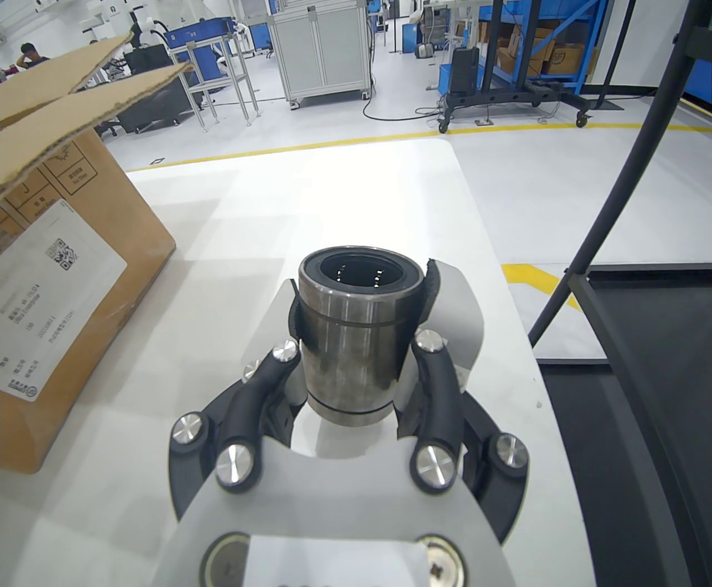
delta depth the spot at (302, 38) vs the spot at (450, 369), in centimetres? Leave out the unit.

225.7

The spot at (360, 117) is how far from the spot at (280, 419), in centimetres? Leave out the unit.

266.4

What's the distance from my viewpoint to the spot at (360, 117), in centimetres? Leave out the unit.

227.6

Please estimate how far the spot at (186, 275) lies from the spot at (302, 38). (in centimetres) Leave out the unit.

307.4

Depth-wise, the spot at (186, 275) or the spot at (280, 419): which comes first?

spot at (280, 419)

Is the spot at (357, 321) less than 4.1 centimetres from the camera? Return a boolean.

False

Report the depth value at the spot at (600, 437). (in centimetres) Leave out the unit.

53.0

